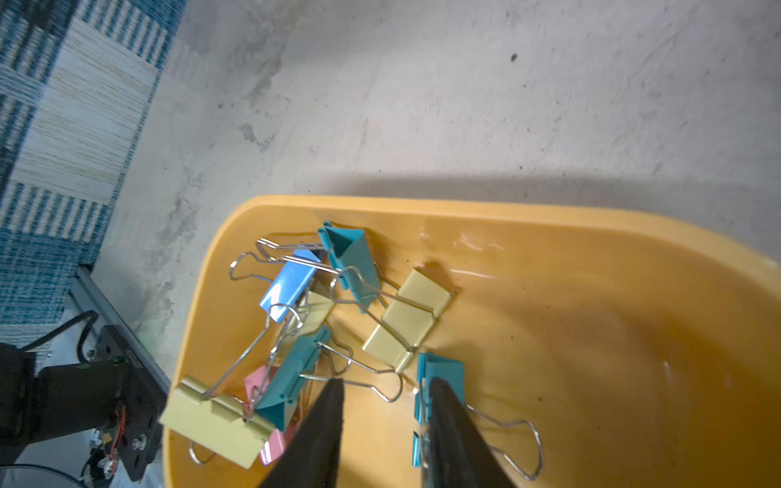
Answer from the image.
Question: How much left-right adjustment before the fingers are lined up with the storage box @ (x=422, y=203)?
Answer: right 0.013 m

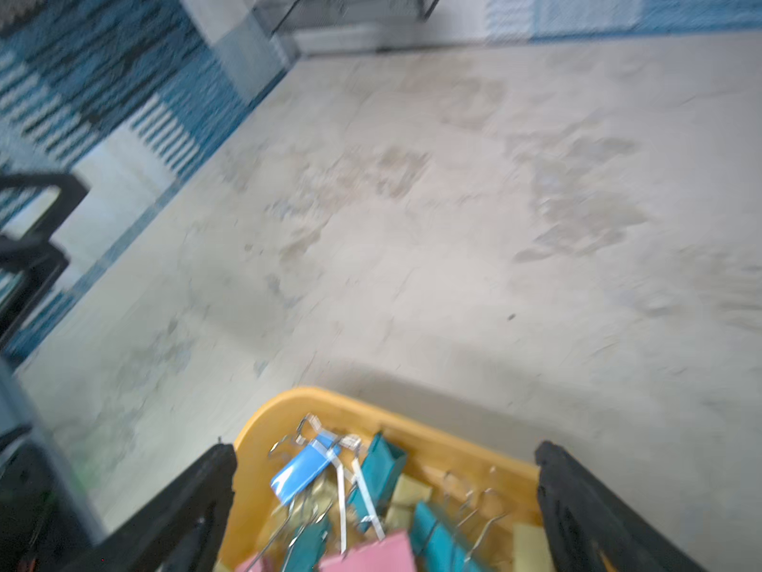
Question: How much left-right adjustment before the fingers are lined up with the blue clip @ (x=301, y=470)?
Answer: left 0.062 m

